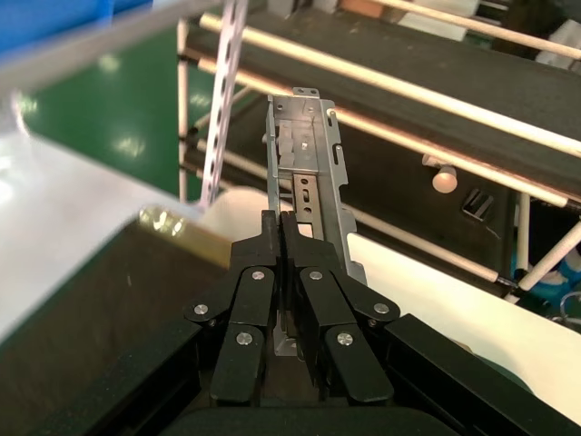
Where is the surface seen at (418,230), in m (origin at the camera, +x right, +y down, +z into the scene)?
(0.406, 0.040, 1.298)

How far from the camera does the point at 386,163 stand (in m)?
1.497

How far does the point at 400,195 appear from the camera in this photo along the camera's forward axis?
139.1 cm

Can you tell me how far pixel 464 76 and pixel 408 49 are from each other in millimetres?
191

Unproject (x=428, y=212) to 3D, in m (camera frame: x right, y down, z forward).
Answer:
(0.460, -0.019, 1.374)

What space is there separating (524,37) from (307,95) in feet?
4.655

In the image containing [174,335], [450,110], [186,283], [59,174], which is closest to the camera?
[174,335]

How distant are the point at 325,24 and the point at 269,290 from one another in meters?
1.320

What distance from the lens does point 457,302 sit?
588 mm

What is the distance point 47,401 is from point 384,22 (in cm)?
146.6

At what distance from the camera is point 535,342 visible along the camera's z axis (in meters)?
0.564

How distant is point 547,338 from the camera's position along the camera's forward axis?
573 mm

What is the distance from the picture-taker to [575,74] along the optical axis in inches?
51.66

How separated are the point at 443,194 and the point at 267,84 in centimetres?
81.4

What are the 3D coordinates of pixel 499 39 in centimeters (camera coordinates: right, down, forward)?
(70.4, -60.3, 139.9)

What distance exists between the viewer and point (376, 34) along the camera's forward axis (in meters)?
1.276

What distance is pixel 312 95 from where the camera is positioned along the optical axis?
0.702 feet

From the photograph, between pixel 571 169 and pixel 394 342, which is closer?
pixel 394 342

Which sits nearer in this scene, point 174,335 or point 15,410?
point 174,335

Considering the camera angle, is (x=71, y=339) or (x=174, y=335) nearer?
(x=174, y=335)

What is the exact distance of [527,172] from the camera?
2.948ft

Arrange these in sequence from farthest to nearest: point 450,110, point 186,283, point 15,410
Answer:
point 450,110
point 186,283
point 15,410

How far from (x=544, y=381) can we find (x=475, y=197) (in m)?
1.031
